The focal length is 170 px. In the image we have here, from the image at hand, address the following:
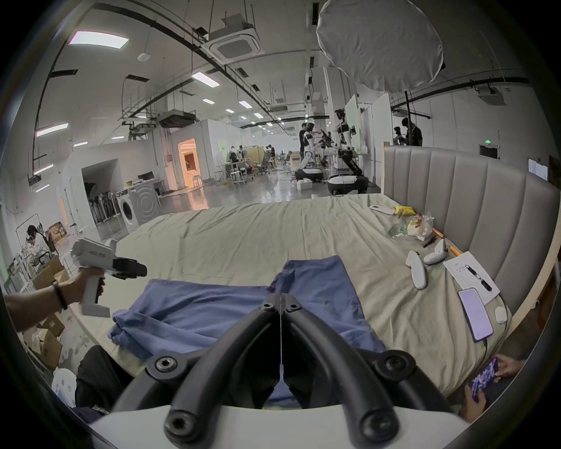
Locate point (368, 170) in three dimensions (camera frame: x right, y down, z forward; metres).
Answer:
(2.052, -1.259, 3.412)

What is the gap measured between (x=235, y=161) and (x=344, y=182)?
4.92 metres

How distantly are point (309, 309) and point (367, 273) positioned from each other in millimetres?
201

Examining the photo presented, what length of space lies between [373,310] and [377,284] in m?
0.09

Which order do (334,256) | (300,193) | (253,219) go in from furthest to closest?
(300,193) → (253,219) → (334,256)

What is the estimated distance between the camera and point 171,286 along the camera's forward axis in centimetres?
42.8

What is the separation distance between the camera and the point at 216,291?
0.41 metres

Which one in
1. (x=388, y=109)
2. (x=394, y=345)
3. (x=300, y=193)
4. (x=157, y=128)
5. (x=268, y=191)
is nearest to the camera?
(x=394, y=345)

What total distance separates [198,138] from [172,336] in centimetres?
805.7

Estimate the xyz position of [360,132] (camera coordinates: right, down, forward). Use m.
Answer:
(1.814, -2.096, 3.138)

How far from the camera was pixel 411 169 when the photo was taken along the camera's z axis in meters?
0.65

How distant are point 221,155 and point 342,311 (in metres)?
7.92

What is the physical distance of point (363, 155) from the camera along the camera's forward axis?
3.50m

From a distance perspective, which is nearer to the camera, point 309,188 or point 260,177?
point 309,188

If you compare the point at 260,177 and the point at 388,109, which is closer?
the point at 388,109

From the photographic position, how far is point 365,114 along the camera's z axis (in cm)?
296.2

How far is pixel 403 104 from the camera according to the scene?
5582mm

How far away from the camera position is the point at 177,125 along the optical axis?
557.2 cm

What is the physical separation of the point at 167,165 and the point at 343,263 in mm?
8590

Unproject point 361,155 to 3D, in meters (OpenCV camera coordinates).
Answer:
(1.943, -1.664, 3.445)

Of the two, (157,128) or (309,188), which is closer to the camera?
(309,188)

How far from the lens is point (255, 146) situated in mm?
6754

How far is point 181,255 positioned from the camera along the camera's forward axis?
0.60 metres
